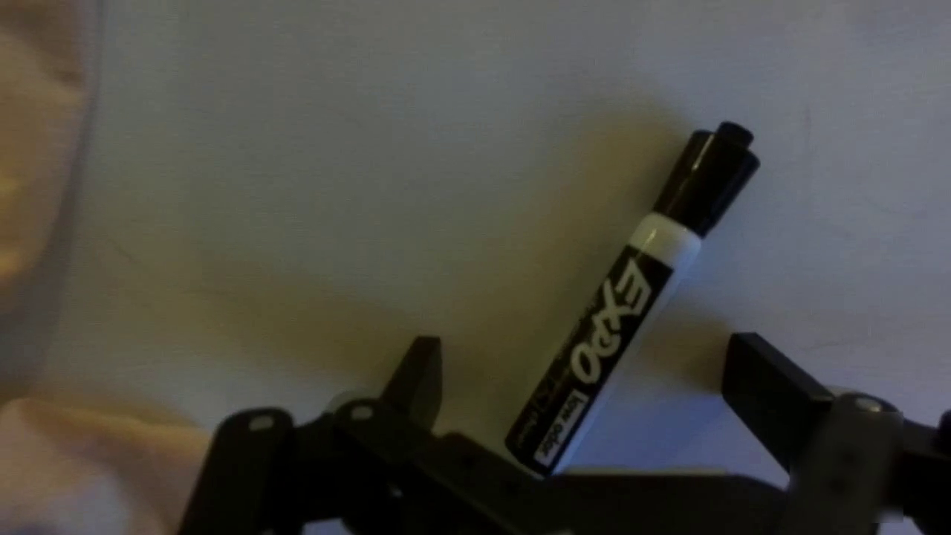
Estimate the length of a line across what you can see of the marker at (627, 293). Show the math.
True span ~ 1.5 cm
Edges: (604, 278), (654, 311)
Apparent span = sqrt((654 - 604)**2 + (311 - 278)**2) = 60 px
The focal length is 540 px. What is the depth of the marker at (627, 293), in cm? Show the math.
Depth = focal length * true span / apparent span = 540 * 1.5 / 60 = 13.5 cm
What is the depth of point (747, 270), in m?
0.155
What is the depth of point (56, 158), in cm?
14.1
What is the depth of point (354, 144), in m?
0.145
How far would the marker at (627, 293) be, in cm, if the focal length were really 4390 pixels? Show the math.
Depth = focal length * true span / apparent span = 4390 * 1.5 / 60 = 109.8 cm
